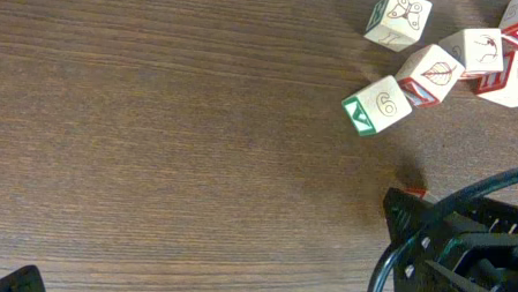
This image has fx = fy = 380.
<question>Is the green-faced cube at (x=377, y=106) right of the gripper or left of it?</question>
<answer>Easy: right.</answer>
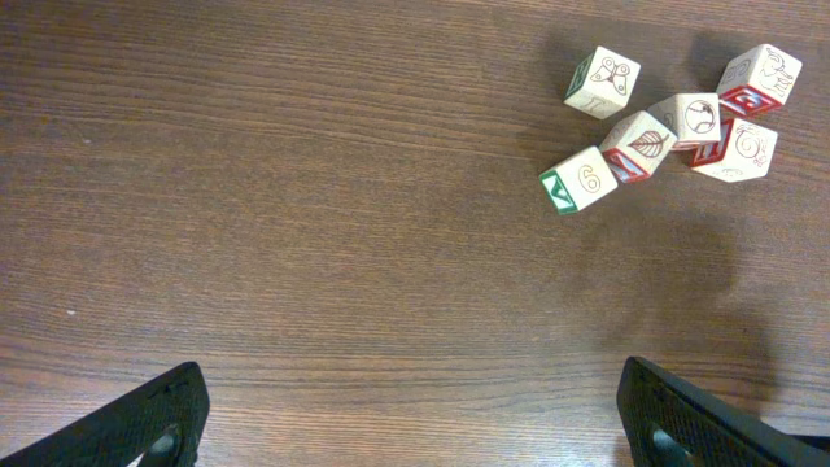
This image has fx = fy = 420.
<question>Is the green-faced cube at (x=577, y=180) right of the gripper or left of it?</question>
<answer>Easy: right.</answer>
